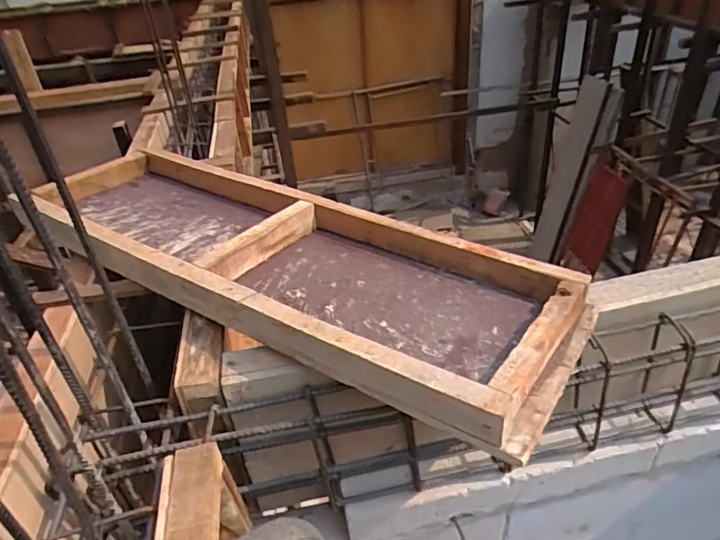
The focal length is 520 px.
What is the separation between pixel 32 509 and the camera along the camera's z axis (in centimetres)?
73.1

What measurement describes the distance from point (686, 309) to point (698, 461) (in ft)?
1.23

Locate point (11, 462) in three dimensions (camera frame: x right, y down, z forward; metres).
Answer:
(-0.476, 0.263, 0.706)

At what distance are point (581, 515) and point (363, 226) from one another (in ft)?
2.47

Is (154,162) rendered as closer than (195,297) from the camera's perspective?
No

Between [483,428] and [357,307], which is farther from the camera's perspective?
[357,307]

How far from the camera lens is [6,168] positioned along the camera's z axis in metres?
0.56

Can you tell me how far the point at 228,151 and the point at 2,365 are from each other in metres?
1.21

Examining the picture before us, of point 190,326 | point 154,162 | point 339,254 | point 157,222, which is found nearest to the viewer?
point 190,326

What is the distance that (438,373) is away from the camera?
66.5 cm

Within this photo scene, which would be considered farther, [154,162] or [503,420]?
[154,162]

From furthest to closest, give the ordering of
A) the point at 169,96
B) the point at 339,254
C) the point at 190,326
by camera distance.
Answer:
the point at 169,96, the point at 339,254, the point at 190,326

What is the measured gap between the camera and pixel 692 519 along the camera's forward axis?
3.993 feet

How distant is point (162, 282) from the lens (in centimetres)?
93.2

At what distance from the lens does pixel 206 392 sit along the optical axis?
0.82 metres

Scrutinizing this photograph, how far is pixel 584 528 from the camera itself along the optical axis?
1.12 meters

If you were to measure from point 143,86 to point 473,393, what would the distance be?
7.318 feet

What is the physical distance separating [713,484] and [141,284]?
50.10 inches

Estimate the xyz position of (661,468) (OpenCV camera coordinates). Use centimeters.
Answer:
(60.4, 39.7, 103.5)

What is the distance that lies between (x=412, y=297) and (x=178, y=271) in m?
0.41

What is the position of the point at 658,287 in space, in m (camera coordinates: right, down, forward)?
(0.533, 0.031, 0.924)

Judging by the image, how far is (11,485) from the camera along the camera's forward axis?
0.70 m

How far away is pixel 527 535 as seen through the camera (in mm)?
1074
